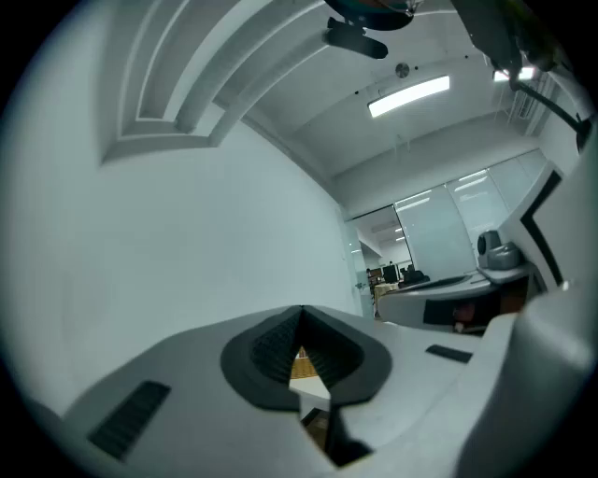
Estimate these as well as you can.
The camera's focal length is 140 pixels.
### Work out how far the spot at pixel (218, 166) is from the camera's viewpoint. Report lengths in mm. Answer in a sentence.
In this image, the depth of the spot at pixel (218, 166) is roughly 731 mm.

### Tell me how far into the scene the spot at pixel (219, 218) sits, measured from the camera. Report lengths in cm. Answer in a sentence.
The z-distance from the camera to the spot at pixel (219, 218) is 66.8 cm.

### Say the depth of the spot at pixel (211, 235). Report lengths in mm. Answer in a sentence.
The spot at pixel (211, 235) has a depth from the camera of 615 mm.

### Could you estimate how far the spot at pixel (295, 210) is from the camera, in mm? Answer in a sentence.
The distance from the camera to the spot at pixel (295, 210) is 1277 mm.

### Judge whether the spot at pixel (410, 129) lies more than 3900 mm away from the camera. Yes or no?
No.

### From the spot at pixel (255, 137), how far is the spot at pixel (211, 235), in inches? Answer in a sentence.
In the real scene, the spot at pixel (255, 137) and the spot at pixel (211, 235) are separated by 41.5 in, point to point.

